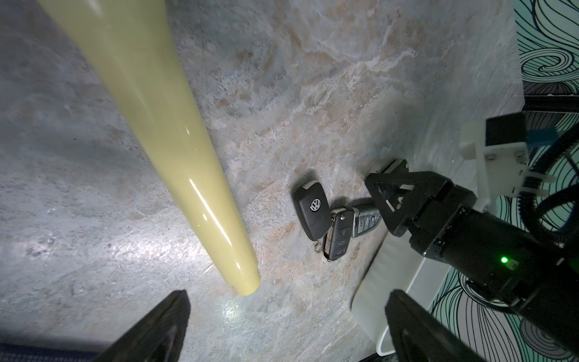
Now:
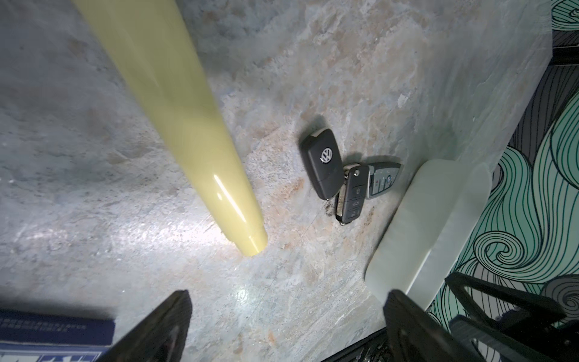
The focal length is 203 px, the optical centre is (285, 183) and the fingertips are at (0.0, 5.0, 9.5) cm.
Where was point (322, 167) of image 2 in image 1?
[311, 214]
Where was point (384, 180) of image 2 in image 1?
[368, 221]
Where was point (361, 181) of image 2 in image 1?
[347, 224]
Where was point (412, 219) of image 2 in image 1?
[395, 255]
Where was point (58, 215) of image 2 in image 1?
[84, 264]
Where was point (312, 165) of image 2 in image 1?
[303, 213]
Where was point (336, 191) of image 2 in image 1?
[324, 233]
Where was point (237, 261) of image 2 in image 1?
[231, 297]
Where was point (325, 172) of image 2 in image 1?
[314, 218]
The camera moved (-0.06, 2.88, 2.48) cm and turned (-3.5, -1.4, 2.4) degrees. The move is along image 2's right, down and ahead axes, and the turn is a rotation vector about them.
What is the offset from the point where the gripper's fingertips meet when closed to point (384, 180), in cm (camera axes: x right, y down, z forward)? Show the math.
Match in image 1: (368, 221)
Lens distortion: small, but non-square pixels can throw off triangulation
Depth: about 24.5 cm
Right of the camera = (x - centre x) * depth / focal length = (384 - 285) * 24.5 / 203 = 11.9 cm
Down from the camera = (y - centre y) * depth / focal length = (180 - 183) * 24.5 / 203 = -0.4 cm
Offset = (right, down, depth) - fingertips = (11.9, -0.4, 24.5) - (0.0, 5.0, 9.5) = (11.9, -5.4, 15.0) cm
Is that point where the fingertips would close? no
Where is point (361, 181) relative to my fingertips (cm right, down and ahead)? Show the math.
Match in image 1: (347, 224)
Lens distortion: small, but non-square pixels can throw off triangulation
Depth: about 21.4 cm
Right of the camera = (x - centre x) * depth / focal length = (361 - 285) * 21.4 / 203 = 8.0 cm
Down from the camera = (y - centre y) * depth / focal length = (181 - 183) * 21.4 / 203 = -0.2 cm
Offset = (right, down, depth) - fingertips = (8.0, -0.2, 21.4) - (0.0, 5.0, 9.5) = (8.0, -5.2, 11.9) cm
Is that point where the fingertips would close? no
